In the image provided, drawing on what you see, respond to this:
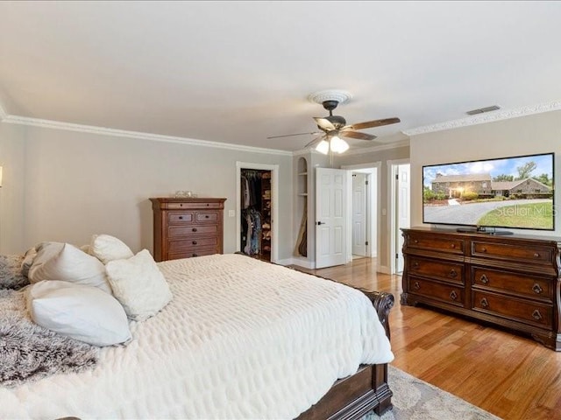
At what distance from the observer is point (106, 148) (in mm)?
4238

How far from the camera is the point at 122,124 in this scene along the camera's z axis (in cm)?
397

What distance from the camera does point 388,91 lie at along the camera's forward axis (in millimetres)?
2793

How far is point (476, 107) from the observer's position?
3.26 m

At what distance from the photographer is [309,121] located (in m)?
3.81

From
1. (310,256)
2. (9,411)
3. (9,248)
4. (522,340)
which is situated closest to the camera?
(9,411)

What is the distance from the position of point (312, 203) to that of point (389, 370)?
3.73 m

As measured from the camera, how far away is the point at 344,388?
5.75 feet

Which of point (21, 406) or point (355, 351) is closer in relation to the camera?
point (21, 406)

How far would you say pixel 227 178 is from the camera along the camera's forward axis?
17.7 feet

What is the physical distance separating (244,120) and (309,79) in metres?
1.42

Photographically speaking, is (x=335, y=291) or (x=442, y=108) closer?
(x=335, y=291)

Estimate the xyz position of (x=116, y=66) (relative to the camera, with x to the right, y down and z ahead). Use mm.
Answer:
(-1234, -1083, 2270)

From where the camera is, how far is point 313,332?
1.62 metres

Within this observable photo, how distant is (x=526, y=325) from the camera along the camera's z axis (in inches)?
116

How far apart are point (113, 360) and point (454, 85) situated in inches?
123

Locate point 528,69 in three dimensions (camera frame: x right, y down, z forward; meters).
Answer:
(1.93, -1.10, 2.36)

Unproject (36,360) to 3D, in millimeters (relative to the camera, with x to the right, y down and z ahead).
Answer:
(-850, 523, 1052)

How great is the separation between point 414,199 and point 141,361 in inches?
159

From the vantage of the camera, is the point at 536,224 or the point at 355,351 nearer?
the point at 355,351

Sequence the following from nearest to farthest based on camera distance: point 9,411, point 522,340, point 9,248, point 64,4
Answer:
point 9,411, point 64,4, point 522,340, point 9,248

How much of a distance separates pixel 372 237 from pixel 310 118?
431cm

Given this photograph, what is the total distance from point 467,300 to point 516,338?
1.72ft
